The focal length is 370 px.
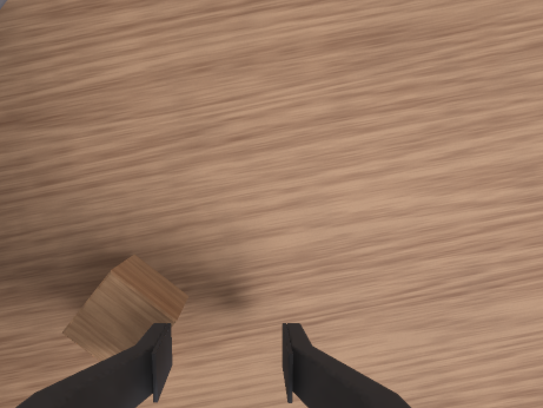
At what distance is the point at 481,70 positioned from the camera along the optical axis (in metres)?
0.184

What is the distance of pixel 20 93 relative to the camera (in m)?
0.168

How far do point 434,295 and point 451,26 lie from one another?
129mm

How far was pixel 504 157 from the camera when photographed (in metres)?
0.188

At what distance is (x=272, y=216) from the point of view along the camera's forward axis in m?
0.181

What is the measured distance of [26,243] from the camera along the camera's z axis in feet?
0.565

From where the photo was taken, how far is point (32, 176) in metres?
0.171

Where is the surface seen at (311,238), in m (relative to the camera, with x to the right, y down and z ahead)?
(0.019, 0.018, 0.183)

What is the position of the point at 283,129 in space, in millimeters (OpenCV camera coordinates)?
(5, -36, 179)

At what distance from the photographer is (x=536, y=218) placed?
7.51 inches

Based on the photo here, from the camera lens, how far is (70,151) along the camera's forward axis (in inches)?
6.74
